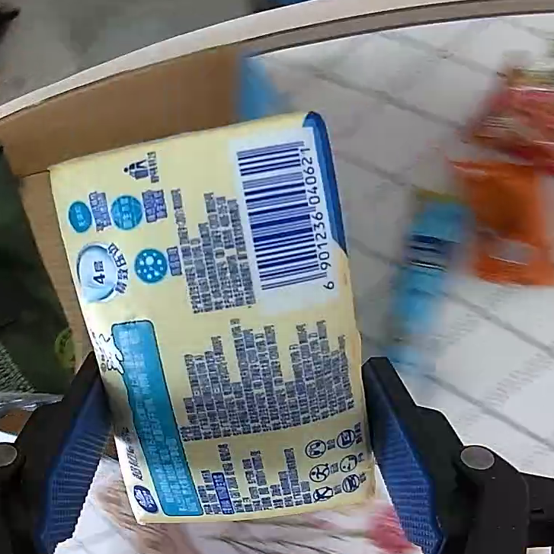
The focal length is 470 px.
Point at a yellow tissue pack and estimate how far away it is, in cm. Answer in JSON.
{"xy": [226, 303], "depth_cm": 10.6}
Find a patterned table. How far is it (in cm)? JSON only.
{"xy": [546, 335], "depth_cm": 26.8}
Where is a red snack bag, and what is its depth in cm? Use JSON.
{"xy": [553, 136], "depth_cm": 25.9}
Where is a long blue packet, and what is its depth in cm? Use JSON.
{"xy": [425, 271], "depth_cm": 29.3}
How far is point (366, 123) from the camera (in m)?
0.343
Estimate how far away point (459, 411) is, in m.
0.286
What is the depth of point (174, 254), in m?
0.105
